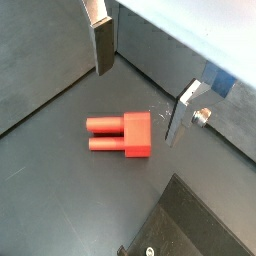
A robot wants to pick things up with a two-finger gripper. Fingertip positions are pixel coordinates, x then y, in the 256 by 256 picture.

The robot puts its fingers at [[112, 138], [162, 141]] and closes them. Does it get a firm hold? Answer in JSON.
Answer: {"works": true}

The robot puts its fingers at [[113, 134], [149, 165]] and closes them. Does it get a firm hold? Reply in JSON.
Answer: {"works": false, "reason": "slips"}

